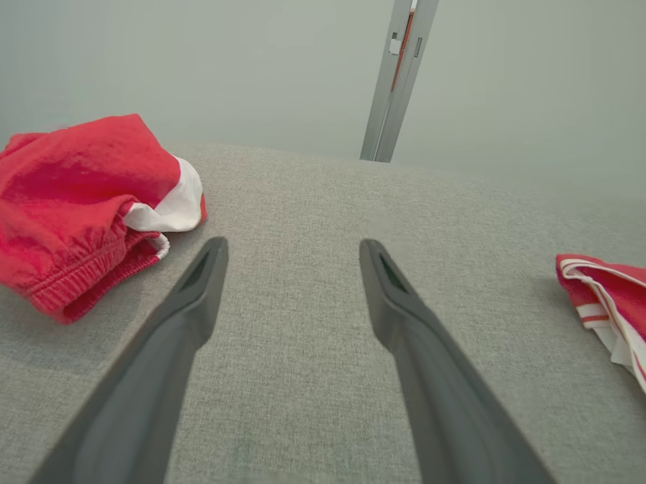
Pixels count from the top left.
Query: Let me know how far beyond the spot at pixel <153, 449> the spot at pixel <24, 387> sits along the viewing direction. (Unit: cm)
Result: My estimate is 9.9 centimetres.
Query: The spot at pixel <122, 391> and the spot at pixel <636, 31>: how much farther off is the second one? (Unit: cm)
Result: Roughly 56.1 centimetres.
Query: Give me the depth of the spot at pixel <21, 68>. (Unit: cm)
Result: About 61.3 centimetres from the camera.
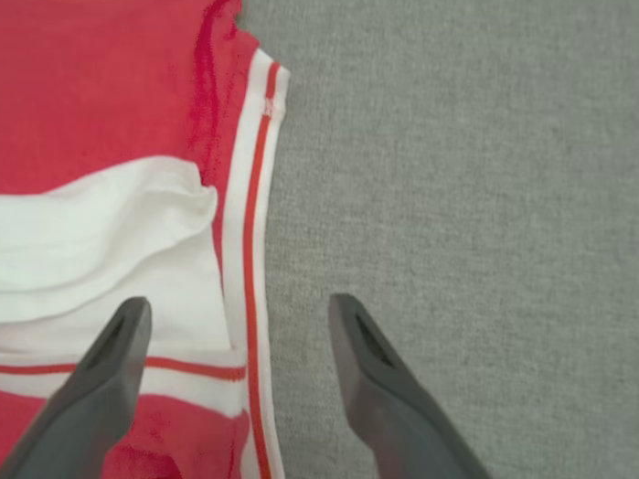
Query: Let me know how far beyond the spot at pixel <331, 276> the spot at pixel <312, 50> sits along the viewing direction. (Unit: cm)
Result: My estimate is 2.7 centimetres.
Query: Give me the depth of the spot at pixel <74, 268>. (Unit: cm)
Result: About 12.1 centimetres from the camera.
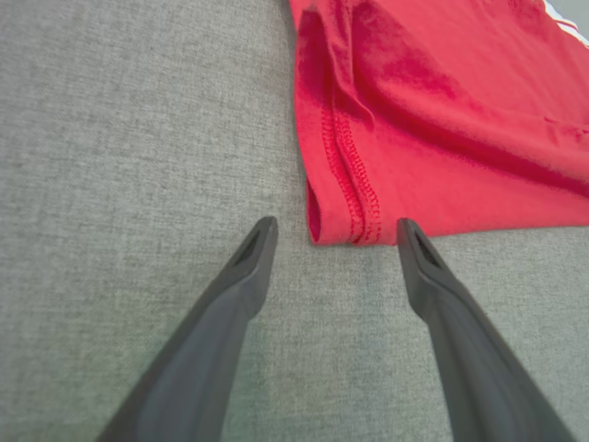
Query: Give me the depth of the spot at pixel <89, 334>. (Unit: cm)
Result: About 9.3 centimetres from the camera.
